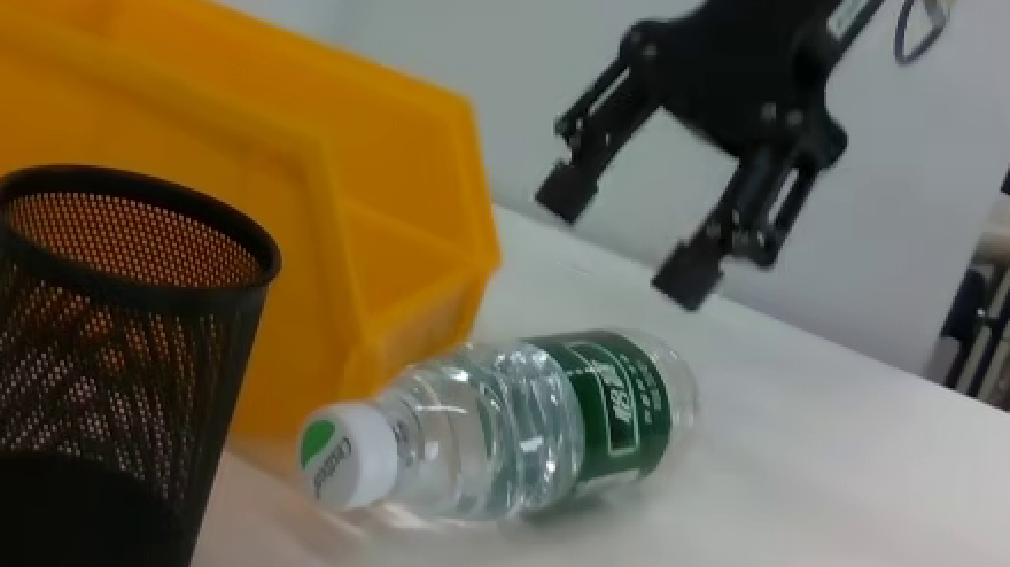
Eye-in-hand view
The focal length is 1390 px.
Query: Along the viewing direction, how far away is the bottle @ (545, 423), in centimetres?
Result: Roughly 48.4 cm.
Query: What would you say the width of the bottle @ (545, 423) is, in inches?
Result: 2.3 in, roughly.
